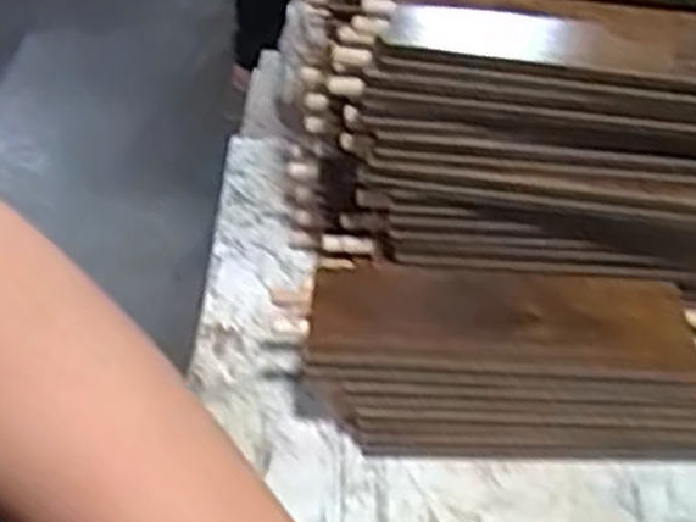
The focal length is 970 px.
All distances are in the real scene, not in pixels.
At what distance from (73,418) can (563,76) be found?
252 millimetres

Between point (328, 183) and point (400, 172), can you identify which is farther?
point (328, 183)

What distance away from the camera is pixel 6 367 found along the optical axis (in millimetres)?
288

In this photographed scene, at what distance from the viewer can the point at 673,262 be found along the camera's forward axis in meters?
0.48

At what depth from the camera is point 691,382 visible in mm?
446

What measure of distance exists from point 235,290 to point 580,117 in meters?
0.24

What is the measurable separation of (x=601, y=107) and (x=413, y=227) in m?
0.11

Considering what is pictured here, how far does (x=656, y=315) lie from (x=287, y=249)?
235 mm

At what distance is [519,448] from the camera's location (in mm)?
477

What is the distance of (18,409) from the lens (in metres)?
0.29

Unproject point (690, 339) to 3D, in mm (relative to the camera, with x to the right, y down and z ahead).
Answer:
(165, 38, 465)

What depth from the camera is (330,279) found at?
49.2 centimetres

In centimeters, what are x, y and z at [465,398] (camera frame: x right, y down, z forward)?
(5.5, 6.5, 46.1)

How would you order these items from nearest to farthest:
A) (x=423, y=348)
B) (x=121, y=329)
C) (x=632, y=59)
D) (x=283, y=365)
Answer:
(x=121, y=329)
(x=632, y=59)
(x=423, y=348)
(x=283, y=365)

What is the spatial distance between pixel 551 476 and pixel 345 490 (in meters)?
0.10

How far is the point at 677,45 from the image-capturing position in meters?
0.42

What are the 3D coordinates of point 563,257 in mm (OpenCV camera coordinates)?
(108, -2, 483)

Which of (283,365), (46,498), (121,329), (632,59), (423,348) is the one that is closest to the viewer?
(46,498)

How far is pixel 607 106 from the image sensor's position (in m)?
0.42

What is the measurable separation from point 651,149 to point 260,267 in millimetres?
254

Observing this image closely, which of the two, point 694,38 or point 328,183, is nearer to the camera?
point 694,38

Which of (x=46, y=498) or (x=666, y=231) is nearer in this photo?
(x=46, y=498)

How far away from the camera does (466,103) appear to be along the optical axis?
1.428 feet
